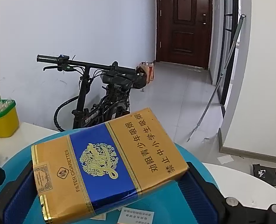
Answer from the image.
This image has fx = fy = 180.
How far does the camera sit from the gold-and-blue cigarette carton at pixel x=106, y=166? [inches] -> 3.9 in
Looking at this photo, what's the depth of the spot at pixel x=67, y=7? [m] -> 1.050 m
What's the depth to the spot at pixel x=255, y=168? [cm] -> 129.0 cm
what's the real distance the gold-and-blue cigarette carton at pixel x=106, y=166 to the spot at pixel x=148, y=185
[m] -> 0.026 m
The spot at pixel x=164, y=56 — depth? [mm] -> 3939 mm
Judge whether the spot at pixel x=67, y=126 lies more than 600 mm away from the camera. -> Yes
